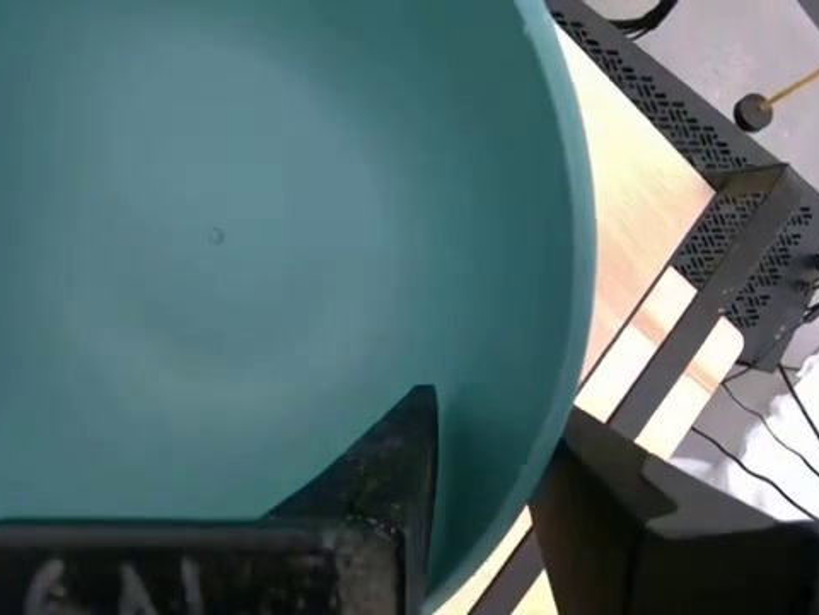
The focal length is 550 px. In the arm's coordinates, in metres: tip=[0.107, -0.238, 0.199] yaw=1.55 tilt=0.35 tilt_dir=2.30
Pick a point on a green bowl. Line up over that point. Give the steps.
Green bowl: at (234, 204)
Spot straight below the gripper: (473, 404)
Error right in the image ≈ -0.046 m
Error up in the image ≈ 0.041 m
Image right, in the arm's axes = (cos(yaw), sin(yaw)) = (cos(1.55), sin(1.55)) = (0.021, 1.000)
Image up, in the arm's axes = (-sin(yaw), cos(yaw)) = (-1.000, 0.021)
Move = error right * image right + error up * image up = -0.046 * (0.021, 1.000) + 0.041 * (-1.000, 0.021) = (-0.042, -0.045) m
Goal = tip + move = (0.107, -0.238) + (-0.042, -0.045) = (0.065, -0.283) m
Length of the move = sqrt((-0.042)^2 + (-0.045)^2) = 0.062 m
Lined up before the move (within 0.02 m)? 0.062 >= 0.02, so no
